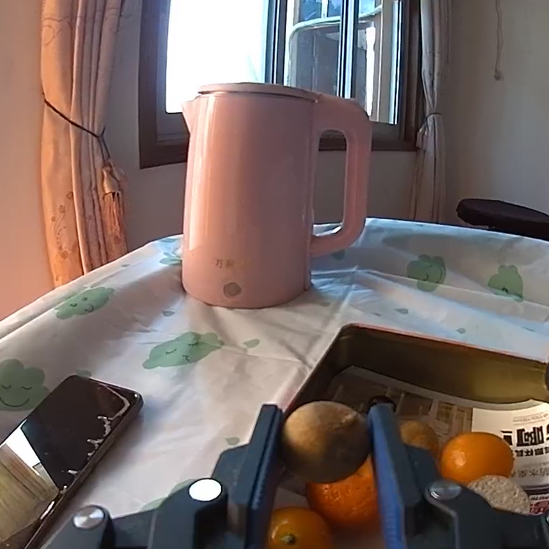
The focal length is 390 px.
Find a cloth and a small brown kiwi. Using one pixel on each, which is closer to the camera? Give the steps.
Cloth: at (203, 366), depth ≈ 28.2 cm
Small brown kiwi: at (323, 444), depth ≈ 10.2 cm
Compare the depths: 10.2 < 28.2
Closer: small brown kiwi
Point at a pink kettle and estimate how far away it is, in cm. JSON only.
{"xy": [249, 246], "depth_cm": 35.4}
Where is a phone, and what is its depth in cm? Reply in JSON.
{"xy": [26, 484], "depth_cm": 15.4}
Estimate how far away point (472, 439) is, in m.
0.182
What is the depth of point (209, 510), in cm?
7.1
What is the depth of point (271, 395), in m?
0.259
